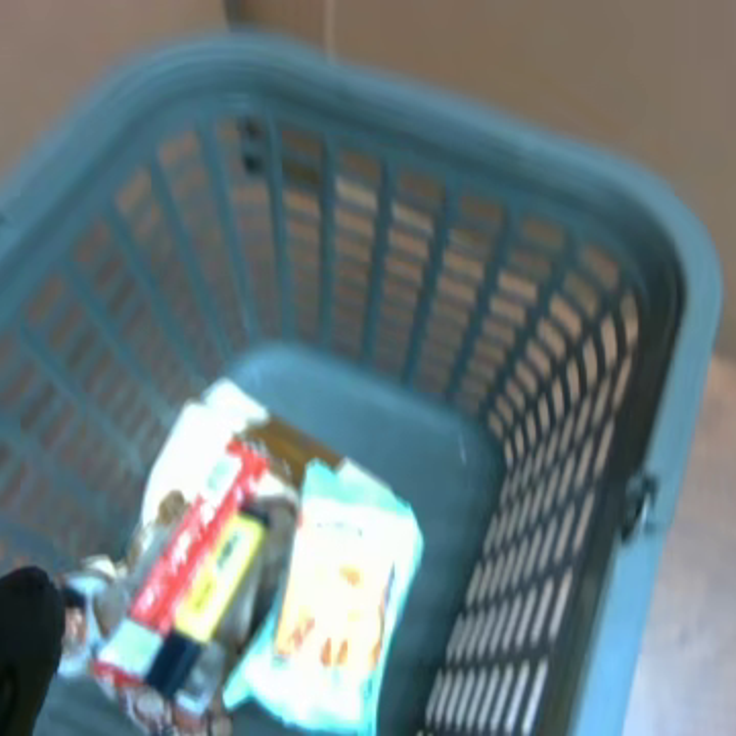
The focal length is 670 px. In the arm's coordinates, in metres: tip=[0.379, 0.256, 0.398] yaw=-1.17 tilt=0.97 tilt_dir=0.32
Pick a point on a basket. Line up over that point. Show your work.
Basket: at (287, 225)
Where the gripper would land: (349, 701)
Gap right in the picture ≈ -0.054 m
Gap up in the picture ≈ 0.262 m
Picture right, in the arm's axes = (cos(yaw), sin(yaw)) = (cos(-1.17), sin(-1.17)) = (0.390, -0.921)
Picture up, in the arm's axes = (-sin(yaw), cos(yaw)) = (0.921, 0.390)
Move = gap right × picture right + gap up × picture up = -0.054 × (0.390, -0.921) + 0.262 × (0.921, 0.390) = (0.220, 0.152) m
New position = tip + move = (0.379, 0.256) + (0.220, 0.152) = (0.599, 0.408) m
Length of the move = √(0.220² + 0.152²) = 0.267 m
Lined up before the move (within 0.02 m)? 0.267 ≥ 0.02, so no
